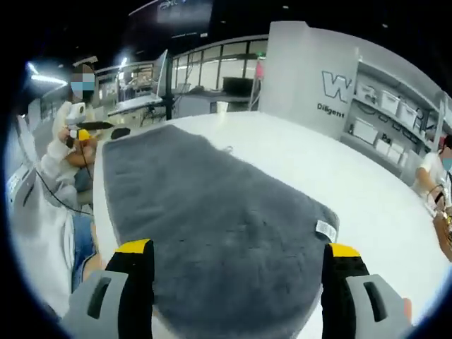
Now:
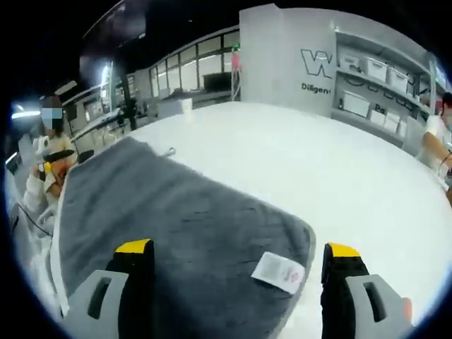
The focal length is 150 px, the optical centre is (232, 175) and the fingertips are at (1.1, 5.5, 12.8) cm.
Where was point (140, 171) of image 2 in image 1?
[205, 160]
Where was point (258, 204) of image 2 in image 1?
[306, 196]
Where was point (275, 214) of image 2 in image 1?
[317, 203]
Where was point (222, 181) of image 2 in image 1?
[278, 178]
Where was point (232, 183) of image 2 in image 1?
[284, 180]
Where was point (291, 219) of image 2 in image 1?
[327, 208]
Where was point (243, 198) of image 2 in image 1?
[295, 191]
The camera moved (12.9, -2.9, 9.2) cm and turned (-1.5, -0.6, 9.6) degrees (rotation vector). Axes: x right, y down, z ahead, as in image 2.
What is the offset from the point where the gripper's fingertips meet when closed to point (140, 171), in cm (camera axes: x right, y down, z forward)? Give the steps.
Same point in image 1: (205, 160)
Lens distortion: too large to triangulate
Depth by eye ≈ 27.6 cm
Right of the camera ≈ -19.6 cm
Down from the camera ≈ -1.0 cm
Offset = (right, down, depth) - fingertips = (-19.6, -1.0, 27.6) - (1.1, 5.5, 12.8) = (-20.7, -6.5, 14.8) cm
If I closed now, would that point be between the fingertips? no
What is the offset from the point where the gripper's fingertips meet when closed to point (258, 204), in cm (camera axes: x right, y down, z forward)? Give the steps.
Same point in image 1: (306, 196)
Lens distortion: too large to triangulate
Depth by eye ≈ 19.8 cm
Right of the camera = (x - centre x) × depth / focal length = (258 - 232) × 19.8 / 150 = 3.4 cm
Down from the camera = (y - centre y) × depth / focal length = (204 - 175) × 19.8 / 150 = 3.8 cm
Offset = (right, down, depth) - fingertips = (3.4, 3.8, 19.8) - (1.1, 5.5, 12.8) = (2.3, -1.7, 7.0) cm
If I closed now, would that point be between the fingertips? no
